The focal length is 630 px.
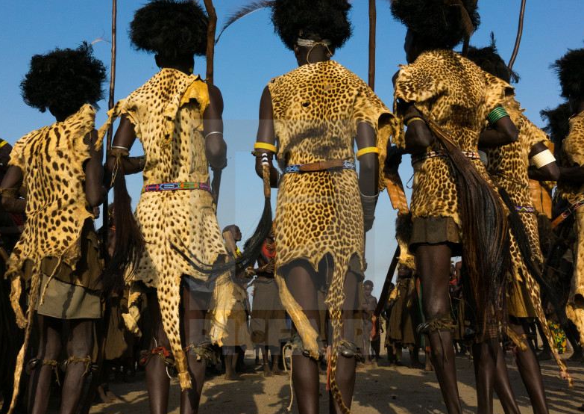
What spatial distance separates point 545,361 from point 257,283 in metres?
4.57

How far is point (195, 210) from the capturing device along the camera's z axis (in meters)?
3.79

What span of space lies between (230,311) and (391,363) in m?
7.60

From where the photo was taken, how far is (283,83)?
3.89 metres

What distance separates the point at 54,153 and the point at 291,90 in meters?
1.56

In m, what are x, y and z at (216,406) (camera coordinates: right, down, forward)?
(-0.72, 1.90, 6.01)

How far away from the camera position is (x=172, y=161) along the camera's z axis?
149 inches

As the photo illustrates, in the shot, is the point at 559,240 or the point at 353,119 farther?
the point at 559,240

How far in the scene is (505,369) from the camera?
3977 mm

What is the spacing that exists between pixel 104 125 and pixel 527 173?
3.08 meters

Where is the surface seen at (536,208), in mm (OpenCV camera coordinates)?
(2721, 20, 7031)

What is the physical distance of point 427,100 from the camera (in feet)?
13.2

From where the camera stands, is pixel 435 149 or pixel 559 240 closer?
pixel 435 149

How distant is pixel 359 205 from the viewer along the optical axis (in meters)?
3.74

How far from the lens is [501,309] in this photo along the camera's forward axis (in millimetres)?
3784

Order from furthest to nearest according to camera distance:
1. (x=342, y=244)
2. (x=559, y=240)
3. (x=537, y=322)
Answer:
(x=559, y=240) > (x=537, y=322) > (x=342, y=244)

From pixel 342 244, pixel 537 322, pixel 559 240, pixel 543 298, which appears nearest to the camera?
pixel 342 244

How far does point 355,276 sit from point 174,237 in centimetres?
109

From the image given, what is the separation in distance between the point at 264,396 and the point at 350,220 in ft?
12.2

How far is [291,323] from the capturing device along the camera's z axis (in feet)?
11.9

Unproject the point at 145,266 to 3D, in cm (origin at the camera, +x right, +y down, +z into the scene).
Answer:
(-88, 35, 375)

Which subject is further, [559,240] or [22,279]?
[559,240]

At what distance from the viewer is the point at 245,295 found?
4.31m
